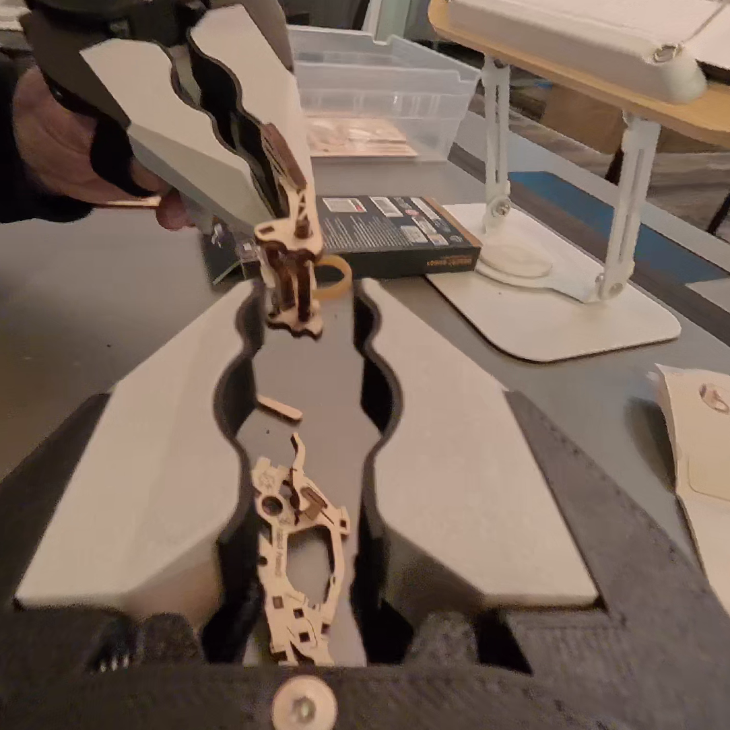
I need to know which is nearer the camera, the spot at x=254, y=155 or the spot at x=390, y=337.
the spot at x=390, y=337
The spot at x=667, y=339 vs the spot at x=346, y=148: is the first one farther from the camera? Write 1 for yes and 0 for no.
0
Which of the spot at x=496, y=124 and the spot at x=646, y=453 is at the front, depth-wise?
the spot at x=646, y=453
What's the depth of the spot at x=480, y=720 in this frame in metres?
~0.05 metres
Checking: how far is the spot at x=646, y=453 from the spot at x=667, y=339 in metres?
~0.14 metres
